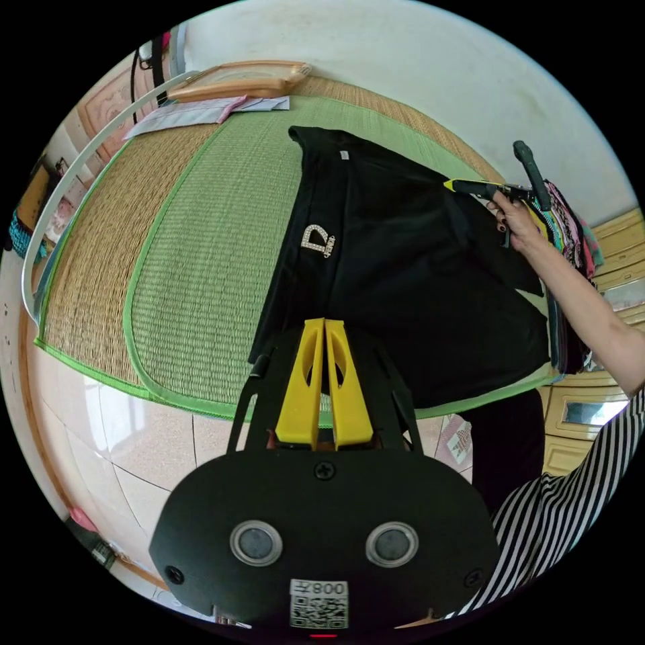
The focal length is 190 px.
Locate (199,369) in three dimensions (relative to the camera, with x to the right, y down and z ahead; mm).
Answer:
(-140, 46, 179)

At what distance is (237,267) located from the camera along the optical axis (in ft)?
0.67

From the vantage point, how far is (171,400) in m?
0.16

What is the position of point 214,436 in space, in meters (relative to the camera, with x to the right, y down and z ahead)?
(-0.502, 0.485, 0.682)

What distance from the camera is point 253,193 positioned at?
218 millimetres

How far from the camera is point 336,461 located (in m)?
0.05

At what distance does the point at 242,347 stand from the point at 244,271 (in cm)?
8.8

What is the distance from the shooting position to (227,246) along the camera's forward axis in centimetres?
20.2

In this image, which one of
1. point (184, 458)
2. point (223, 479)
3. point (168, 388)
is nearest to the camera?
point (223, 479)

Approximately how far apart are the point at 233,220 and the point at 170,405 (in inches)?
9.57

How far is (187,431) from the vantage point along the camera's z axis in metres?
0.65

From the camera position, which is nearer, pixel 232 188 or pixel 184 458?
pixel 232 188

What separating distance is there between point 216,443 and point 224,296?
2.736ft

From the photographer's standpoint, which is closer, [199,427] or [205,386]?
[205,386]

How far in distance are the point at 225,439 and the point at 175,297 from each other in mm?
783

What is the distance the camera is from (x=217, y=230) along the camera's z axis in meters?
0.20

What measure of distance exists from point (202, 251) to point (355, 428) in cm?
24.7

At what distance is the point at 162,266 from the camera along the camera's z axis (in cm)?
17.7

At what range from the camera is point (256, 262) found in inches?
8.25

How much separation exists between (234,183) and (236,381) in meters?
0.28

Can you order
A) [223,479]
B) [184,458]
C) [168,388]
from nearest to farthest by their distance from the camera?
[223,479]
[168,388]
[184,458]

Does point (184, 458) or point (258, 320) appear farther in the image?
point (184, 458)

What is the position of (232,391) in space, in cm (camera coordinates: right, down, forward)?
(-10.2, 6.8, 18.5)
